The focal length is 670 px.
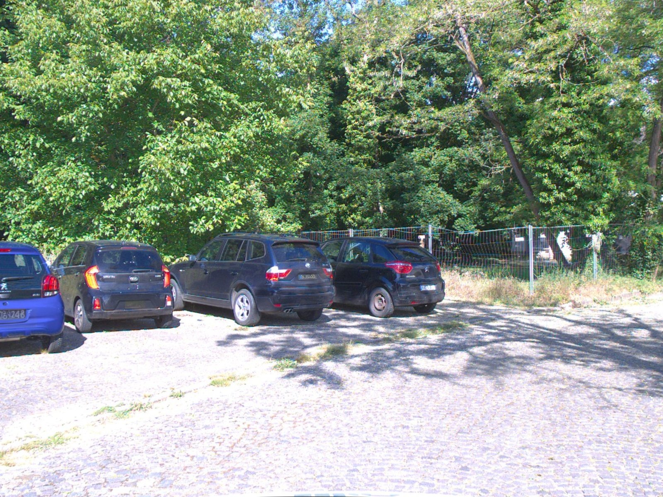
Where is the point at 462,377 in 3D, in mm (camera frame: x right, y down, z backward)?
(1535, 1448, -7924)

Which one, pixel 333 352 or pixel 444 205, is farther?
pixel 444 205

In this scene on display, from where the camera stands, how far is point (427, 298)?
14301 millimetres

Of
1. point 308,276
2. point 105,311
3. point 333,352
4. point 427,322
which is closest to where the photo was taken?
point 333,352

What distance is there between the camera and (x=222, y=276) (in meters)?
13.0

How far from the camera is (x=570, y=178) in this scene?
20.0 m

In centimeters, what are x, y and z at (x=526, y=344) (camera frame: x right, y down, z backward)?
(307, 144, -1066)

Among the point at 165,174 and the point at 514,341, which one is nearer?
the point at 514,341

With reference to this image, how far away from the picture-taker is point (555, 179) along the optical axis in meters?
20.4

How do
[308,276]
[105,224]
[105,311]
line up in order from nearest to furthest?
[105,311] < [308,276] < [105,224]

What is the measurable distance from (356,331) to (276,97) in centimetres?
1109

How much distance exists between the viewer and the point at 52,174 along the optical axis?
63.0 ft

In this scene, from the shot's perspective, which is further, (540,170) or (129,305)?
(540,170)

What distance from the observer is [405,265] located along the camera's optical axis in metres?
14.2

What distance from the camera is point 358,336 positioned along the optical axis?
11.6 meters

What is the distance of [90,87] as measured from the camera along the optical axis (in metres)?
16.5

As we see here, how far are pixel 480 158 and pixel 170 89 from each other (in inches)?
937

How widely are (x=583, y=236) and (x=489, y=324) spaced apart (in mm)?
9181

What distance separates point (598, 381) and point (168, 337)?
655 centimetres

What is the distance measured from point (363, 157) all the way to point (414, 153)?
3097 millimetres

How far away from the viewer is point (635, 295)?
796 inches

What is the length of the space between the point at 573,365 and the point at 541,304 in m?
9.11

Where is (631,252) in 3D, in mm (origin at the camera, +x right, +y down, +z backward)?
(9724, 104, -21984)
